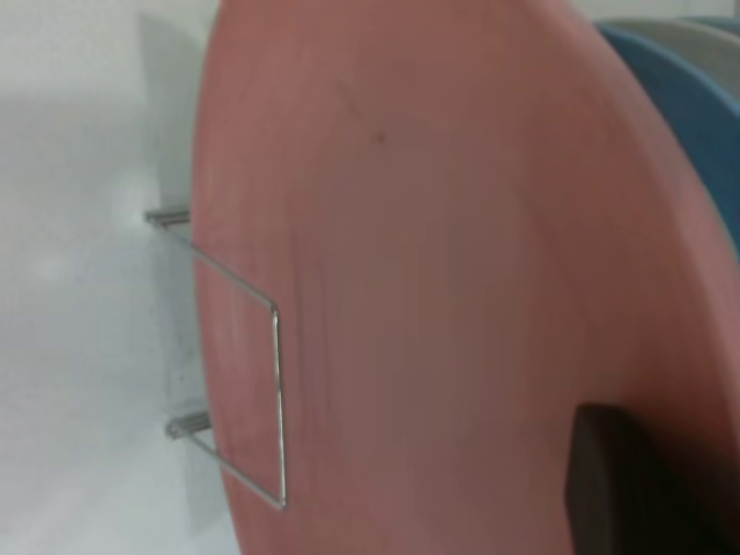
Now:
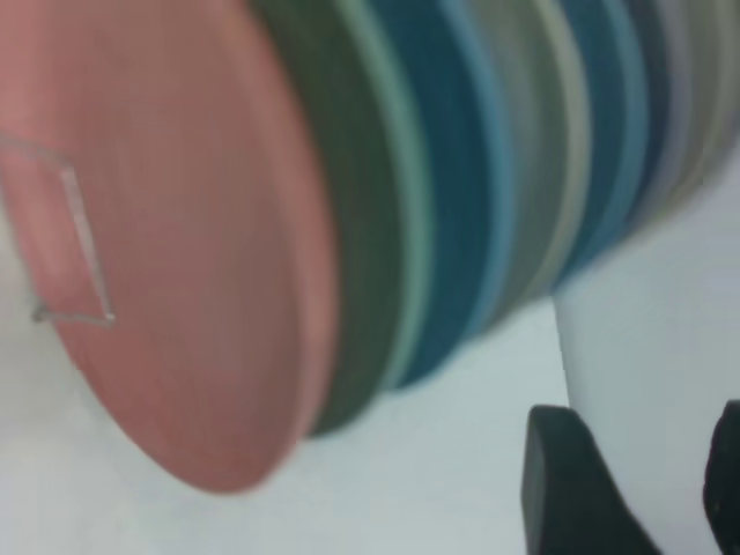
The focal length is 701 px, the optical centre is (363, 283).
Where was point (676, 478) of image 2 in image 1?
out of view
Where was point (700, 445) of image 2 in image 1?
out of view
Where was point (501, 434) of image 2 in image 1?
out of view
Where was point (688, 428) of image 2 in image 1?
out of view
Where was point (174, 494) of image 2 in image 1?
out of view
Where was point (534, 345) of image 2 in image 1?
hidden
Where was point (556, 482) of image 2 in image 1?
on the gripper
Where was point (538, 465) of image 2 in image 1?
on the gripper
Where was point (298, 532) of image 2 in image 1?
out of view
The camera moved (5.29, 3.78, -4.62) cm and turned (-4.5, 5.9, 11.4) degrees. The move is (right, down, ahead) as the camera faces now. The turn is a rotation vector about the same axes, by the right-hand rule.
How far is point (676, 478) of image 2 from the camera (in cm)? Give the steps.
Same point in image 1: out of view, so can't triangulate
Depth by eye: about 59.9 cm
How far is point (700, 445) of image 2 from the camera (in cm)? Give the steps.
Same point in image 1: out of view, so can't triangulate
Depth by eye: about 57.3 cm
